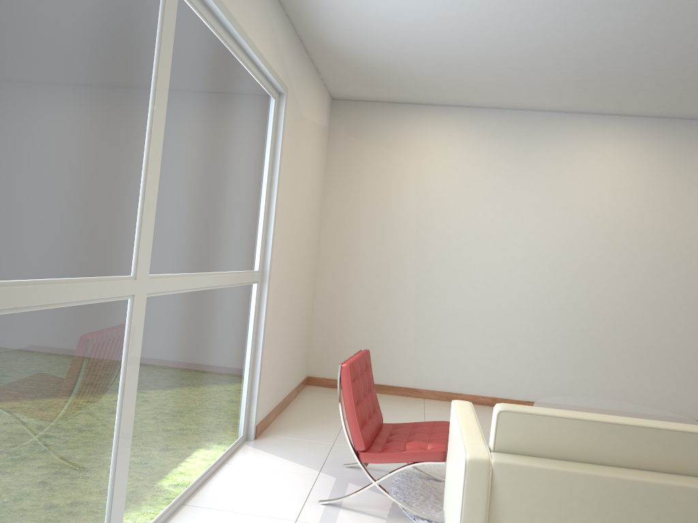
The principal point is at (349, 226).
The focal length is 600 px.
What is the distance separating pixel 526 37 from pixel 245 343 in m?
3.08

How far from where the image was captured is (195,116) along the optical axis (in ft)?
10.2

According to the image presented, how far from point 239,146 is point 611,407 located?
3620mm

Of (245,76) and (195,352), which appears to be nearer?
(195,352)

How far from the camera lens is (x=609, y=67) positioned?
5.00 meters

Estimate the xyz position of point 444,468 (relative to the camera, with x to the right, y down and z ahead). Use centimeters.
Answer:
(67, 171, 427)

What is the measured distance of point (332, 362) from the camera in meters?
6.60

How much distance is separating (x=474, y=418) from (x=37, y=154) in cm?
211

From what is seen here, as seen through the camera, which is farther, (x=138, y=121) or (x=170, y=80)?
(x=170, y=80)

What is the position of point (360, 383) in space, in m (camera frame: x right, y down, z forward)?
(0.07, 0.96, 3.68)

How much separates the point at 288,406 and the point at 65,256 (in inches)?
155

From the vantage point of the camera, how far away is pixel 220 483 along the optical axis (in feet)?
12.0

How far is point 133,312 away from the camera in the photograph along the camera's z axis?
2567 millimetres

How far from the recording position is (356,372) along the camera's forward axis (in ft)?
11.9

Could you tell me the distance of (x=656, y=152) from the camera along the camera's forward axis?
249 inches

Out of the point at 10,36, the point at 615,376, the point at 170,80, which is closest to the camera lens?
the point at 10,36

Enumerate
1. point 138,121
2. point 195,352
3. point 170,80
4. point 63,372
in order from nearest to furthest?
point 63,372, point 138,121, point 170,80, point 195,352

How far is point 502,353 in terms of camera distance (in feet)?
21.0

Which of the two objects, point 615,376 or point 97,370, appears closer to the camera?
point 97,370

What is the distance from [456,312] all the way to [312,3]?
11.9ft

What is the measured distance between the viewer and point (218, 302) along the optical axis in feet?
12.1

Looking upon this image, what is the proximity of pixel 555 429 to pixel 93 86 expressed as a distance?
6.91 ft

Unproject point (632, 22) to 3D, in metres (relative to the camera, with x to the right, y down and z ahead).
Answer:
(1.93, -1.38, 4.10)
